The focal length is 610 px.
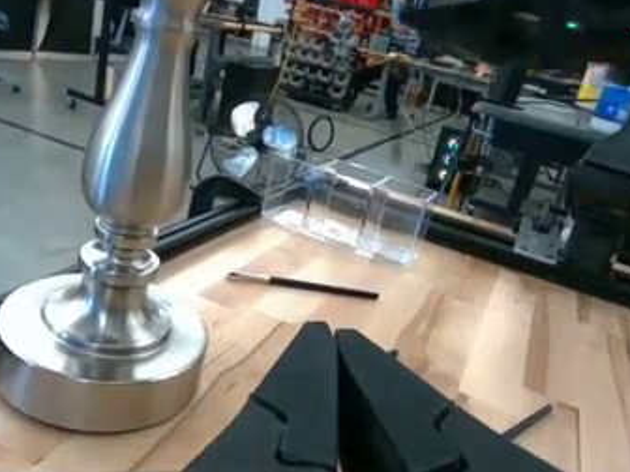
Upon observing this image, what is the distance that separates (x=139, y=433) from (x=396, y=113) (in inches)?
140.72

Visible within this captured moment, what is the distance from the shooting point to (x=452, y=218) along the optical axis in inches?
23.57

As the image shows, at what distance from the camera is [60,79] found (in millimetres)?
3356

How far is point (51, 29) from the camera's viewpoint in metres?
3.791

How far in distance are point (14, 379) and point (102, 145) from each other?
0.381 ft

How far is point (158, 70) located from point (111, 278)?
104 millimetres

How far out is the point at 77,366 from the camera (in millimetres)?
271

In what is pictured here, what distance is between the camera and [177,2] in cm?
27.4

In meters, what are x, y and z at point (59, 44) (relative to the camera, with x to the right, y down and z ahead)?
(-1.659, -1.242, 3.848)

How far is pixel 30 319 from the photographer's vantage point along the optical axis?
292 mm

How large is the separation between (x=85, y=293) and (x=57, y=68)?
3.659 metres

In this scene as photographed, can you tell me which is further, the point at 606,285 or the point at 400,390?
the point at 606,285

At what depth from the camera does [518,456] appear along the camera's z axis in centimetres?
6.4

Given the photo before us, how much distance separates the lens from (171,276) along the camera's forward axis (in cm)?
39.5

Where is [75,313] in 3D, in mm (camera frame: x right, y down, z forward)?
(-119, 39, 296)

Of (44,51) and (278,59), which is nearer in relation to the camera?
(278,59)

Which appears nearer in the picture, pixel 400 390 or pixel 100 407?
pixel 400 390
